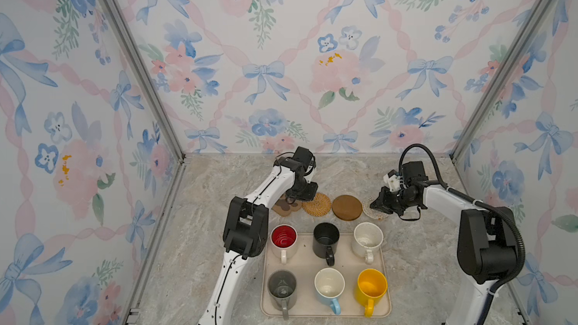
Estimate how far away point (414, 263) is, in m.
0.932
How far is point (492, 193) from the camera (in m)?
1.039
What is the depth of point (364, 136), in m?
1.203
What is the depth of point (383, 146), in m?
1.233
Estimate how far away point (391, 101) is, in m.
1.070
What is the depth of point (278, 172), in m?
0.786
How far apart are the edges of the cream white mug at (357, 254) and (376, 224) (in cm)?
11.6
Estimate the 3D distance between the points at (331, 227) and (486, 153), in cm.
65.3
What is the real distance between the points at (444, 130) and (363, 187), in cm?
41.2
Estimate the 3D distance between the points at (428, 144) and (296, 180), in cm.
69.9
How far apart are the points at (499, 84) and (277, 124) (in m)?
0.788
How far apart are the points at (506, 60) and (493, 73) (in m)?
0.059
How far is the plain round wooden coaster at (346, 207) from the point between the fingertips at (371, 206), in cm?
9.8
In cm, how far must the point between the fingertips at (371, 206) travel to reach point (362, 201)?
8.0
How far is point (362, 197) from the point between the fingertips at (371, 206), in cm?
9.9
